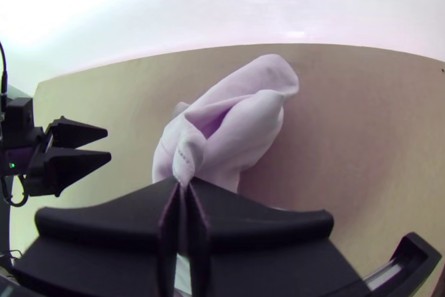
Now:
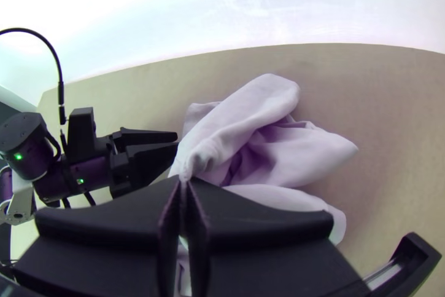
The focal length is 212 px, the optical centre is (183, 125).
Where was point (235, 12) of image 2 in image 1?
[225, 10]
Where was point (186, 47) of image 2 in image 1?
[177, 42]
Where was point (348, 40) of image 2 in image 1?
[340, 41]
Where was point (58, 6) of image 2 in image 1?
[49, 3]
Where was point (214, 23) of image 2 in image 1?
[204, 19]
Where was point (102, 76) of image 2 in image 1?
[94, 69]
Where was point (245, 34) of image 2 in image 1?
[235, 31]
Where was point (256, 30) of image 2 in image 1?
[247, 27]
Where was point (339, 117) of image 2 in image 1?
[325, 119]
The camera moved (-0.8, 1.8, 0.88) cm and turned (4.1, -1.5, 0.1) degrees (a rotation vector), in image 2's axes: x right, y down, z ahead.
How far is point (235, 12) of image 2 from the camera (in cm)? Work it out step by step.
Same point in image 1: (225, 10)
Lens distortion: too large to triangulate
Depth by eye ~ 28.7 cm
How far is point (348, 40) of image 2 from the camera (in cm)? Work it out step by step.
Same point in image 1: (340, 41)
Lens distortion: too large to triangulate
Depth by eye ~ 23.1 cm
